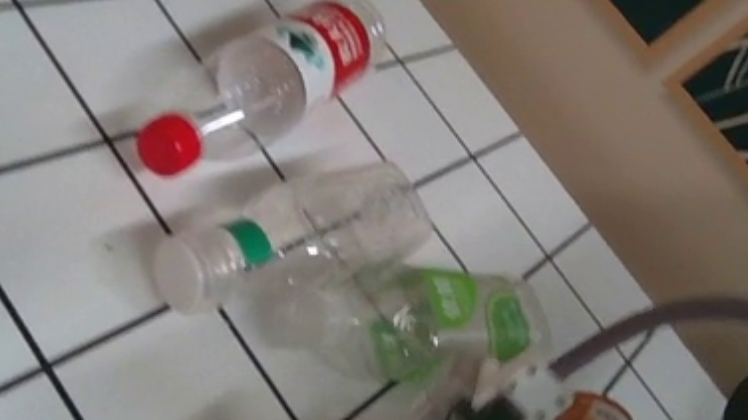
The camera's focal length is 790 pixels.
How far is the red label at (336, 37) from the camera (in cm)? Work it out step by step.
Real size ≈ 5.4 cm
Endpoints: (316, 3), (359, 74)
Size in the image = sqrt((359 - 316)^2 + (74 - 3)^2) = 83 px
Distance from the camera = focal length * real size / size in the image = 790 * 5.4 / 83 = 51.4 cm
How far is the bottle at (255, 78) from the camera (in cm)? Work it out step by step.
Real size ≈ 6.3 cm
Endpoints: (236, 40), (283, 134)
Size in the image = sqrt((283 - 236)^2 + (134 - 40)^2) = 105 px
Distance from the camera = focal length * real size / size in the image = 790 * 6.3 / 105 = 47.4 cm
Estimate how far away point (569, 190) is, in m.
0.75
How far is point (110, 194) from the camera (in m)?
0.42
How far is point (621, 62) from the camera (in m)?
0.69
